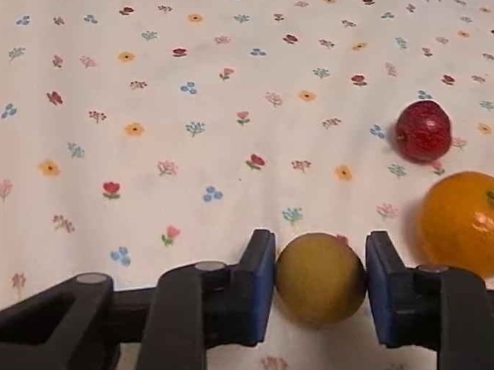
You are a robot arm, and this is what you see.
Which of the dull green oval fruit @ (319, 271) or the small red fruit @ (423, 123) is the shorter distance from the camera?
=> dull green oval fruit
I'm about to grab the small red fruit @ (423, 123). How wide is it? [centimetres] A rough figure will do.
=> 2
